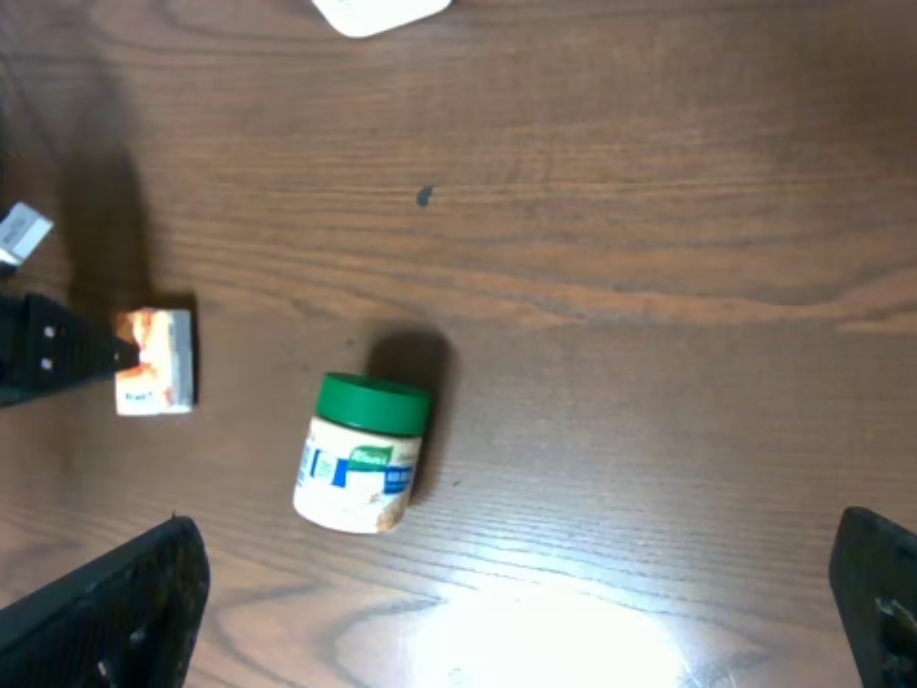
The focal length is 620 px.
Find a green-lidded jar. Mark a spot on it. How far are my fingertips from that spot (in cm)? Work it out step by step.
Where the fingertips would meet: pixel (506, 569), depth: about 9.5 cm
Green-lidded jar: pixel (371, 411), depth: about 35.0 cm
Forward = object depth - fingertip depth = 35.0 - 9.5 = 25.5 cm
Right of the fingertips: about -7.7 cm
Down from the fingertips: about 0.5 cm
Total distance = sqrt(forward^2 + right^2 + down^2) = sqrt(25.5^2 + (-7.7)^2 + 0.5^2) = 26.6 cm
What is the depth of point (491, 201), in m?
0.404
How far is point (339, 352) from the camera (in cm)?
42.8
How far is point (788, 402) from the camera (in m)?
0.347
